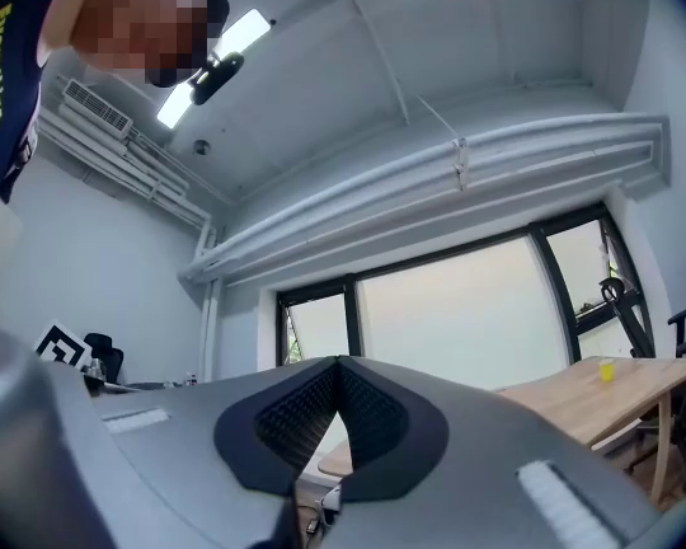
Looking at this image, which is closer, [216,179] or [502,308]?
[502,308]

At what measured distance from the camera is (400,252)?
4.741 feet

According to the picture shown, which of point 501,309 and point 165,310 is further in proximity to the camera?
point 165,310

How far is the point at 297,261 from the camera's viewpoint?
179.9cm

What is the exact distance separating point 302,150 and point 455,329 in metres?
2.375

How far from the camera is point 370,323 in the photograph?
5.470ft

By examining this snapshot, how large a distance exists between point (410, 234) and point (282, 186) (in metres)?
1.630

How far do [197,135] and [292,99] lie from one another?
3.882ft

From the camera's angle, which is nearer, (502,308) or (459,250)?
(502,308)

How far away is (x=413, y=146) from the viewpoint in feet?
4.735

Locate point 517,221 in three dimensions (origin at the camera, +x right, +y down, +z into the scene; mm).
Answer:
(1315, -379, 1122)

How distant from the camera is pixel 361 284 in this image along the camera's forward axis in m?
1.814

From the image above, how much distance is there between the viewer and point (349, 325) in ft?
5.356

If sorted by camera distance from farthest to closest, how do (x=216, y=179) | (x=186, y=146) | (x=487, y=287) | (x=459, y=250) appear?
1. (x=216, y=179)
2. (x=186, y=146)
3. (x=459, y=250)
4. (x=487, y=287)

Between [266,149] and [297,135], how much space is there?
0.421 m

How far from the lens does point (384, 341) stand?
5.150 ft

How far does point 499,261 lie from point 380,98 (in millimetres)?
1865

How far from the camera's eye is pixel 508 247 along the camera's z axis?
1.276 metres

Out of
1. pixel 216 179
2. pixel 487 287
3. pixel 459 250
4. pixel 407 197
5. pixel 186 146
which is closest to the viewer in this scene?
pixel 407 197

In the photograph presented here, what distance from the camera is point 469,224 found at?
1.179 metres

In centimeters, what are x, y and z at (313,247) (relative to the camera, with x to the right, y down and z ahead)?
(-27.6, -25.1, 174.8)

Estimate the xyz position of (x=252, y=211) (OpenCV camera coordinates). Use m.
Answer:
(-1.167, -0.799, 2.256)

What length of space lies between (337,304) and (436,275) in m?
0.966
